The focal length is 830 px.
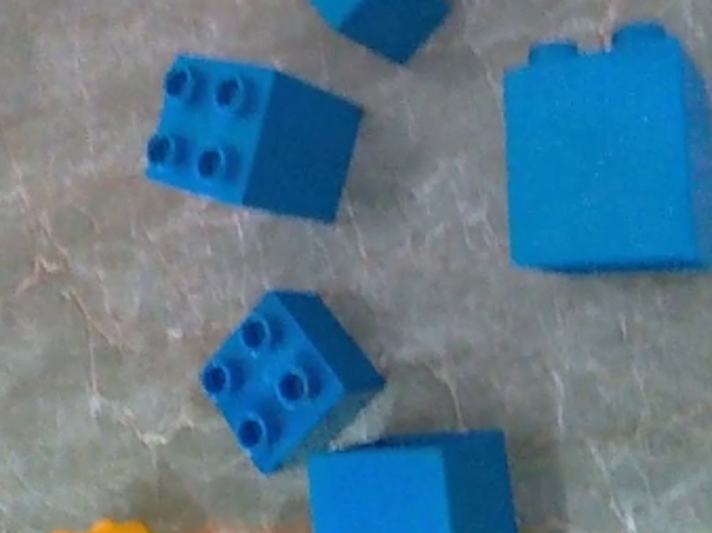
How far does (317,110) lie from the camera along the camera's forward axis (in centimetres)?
19.4

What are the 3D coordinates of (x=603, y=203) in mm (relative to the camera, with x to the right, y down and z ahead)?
(43, -11, 145)

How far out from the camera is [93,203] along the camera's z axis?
0.857ft

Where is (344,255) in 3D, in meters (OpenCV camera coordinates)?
(-0.003, -0.003, 0.210)

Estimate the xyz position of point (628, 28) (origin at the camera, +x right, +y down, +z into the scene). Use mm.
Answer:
(49, -43, 149)

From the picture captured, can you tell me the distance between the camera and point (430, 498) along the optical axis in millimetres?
160

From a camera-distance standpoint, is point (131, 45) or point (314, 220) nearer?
point (314, 220)

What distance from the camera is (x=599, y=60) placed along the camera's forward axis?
5.80 inches

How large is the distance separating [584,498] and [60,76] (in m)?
0.21

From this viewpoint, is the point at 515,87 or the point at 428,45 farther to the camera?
the point at 428,45

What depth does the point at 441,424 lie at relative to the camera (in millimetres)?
194

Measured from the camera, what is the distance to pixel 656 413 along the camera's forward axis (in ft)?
0.56

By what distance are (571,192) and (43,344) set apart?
0.625ft

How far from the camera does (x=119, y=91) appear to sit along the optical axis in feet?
0.85

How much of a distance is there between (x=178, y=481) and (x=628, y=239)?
0.15 meters

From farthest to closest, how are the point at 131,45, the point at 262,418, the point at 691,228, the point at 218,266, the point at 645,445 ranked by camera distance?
the point at 131,45 → the point at 218,266 → the point at 262,418 → the point at 645,445 → the point at 691,228

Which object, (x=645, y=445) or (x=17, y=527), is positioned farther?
(x=17, y=527)

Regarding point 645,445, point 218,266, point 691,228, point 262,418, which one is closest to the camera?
point 691,228

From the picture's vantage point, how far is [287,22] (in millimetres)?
225

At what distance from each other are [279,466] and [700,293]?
0.10 metres

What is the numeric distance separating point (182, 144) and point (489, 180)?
7.2cm

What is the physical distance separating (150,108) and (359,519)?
0.14 m

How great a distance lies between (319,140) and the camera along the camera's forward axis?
0.20 metres
